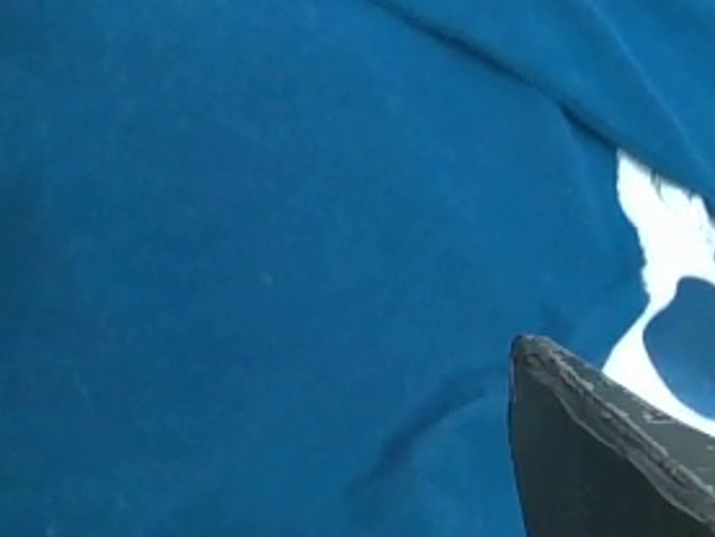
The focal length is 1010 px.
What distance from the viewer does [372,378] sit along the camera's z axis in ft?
1.087

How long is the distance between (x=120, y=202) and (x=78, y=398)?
0.058m

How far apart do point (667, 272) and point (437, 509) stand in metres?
0.151

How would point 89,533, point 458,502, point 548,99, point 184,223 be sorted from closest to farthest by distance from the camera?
1. point 89,533
2. point 184,223
3. point 458,502
4. point 548,99

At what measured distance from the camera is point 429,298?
1.137 feet

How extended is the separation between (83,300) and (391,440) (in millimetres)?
110

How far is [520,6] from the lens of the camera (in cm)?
37.9

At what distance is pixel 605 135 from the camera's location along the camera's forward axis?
0.404 meters

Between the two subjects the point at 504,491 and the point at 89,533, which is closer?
the point at 89,533

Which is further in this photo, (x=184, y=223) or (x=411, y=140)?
(x=411, y=140)

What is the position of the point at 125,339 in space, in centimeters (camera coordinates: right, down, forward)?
(-6.7, 2.0, 28.9)

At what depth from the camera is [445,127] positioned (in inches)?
14.23

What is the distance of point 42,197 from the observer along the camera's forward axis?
28.1 cm

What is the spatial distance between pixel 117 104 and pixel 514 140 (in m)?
0.152

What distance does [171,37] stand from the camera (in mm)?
311

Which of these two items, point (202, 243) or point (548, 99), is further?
point (548, 99)

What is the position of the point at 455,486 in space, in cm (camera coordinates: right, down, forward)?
(3.1, 7.1, 33.6)

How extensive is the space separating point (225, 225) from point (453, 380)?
9.5cm

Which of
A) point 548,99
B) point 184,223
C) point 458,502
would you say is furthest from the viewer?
point 548,99

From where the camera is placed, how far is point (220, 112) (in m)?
0.317

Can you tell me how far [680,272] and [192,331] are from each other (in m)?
0.216

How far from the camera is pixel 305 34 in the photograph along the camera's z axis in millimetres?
337

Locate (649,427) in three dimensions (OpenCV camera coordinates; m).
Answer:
(0.030, 0.016, 0.108)
